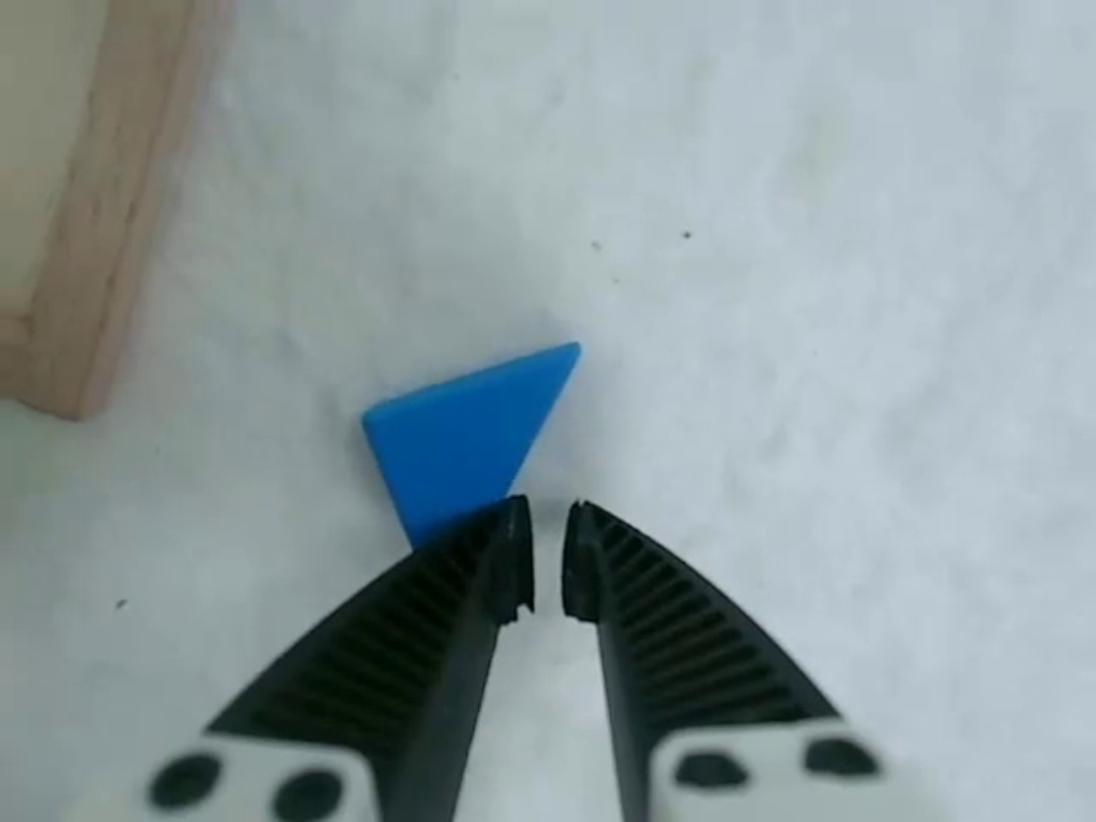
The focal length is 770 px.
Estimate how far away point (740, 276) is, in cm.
11.5
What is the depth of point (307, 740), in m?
0.078
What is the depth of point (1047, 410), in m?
0.119
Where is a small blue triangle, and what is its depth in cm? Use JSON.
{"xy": [464, 442], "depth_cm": 11.4}
